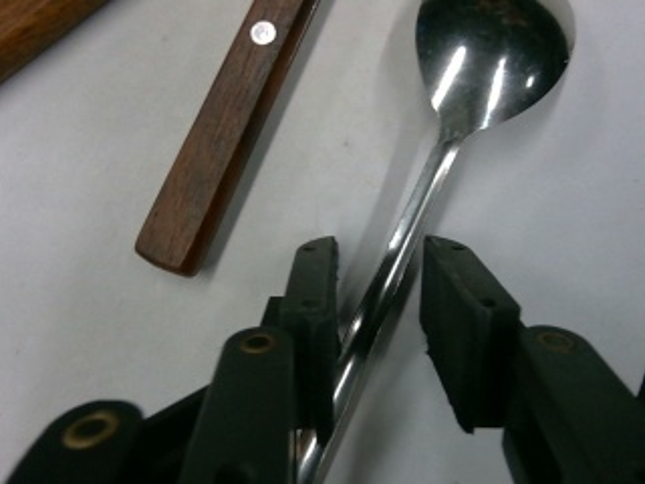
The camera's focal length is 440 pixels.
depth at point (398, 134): 4.4 in
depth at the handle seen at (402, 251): 4.2 in
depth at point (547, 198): 4.2 in
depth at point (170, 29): 4.7 in
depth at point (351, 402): 4.3 in
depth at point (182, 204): 4.2 in
